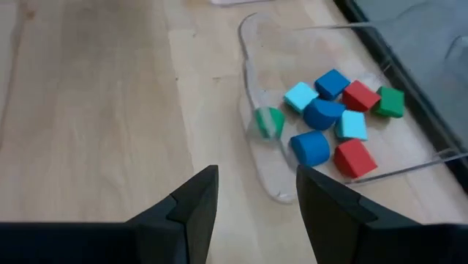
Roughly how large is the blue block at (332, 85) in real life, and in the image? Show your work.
Actual size ≈ 3.1 cm
Edges: (322, 76), (340, 93)
Size in pixels = √((340 - 322)² + (93 - 76)²) = 25 px
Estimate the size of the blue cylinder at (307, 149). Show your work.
Actual size ≈ 3.7 cm
Edges: (295, 154), (328, 143)
Size in pixels = √((328 - 295)² + (154 - 143)²) = 35 px
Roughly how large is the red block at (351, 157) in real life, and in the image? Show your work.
Actual size ≈ 3.8 cm
Edges: (343, 143), (361, 175)
Size in pixels = √((361 - 343)² + (175 - 143)²) = 37 px
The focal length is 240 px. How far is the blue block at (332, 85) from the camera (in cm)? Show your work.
Depth = focal length · actual size / size in pixels = 240 · 3.1 / 25 = 29.8 cm
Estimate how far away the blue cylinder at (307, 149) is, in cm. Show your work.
Depth = focal length · actual size / size in pixels = 240 · 3.7 / 35 = 25.4 cm
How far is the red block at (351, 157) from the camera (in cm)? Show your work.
Depth = focal length · actual size / size in pixels = 240 · 3.8 / 37 = 24.6 cm
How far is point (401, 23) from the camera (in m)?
0.343
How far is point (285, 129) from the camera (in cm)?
28.8
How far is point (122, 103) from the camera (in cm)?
28.3
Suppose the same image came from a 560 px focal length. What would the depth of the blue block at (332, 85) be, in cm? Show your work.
Depth = focal length · actual size / size in pixels = 560 · 3.1 / 25 = 69.4 cm
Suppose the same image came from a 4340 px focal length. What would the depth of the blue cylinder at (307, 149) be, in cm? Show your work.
Depth = focal length · actual size / size in pixels = 4340 · 3.7 / 35 = 458.8 cm
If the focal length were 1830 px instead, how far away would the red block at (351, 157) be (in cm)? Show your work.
Depth = focal length · actual size / size in pixels = 1830 · 3.8 / 37 = 187.9 cm
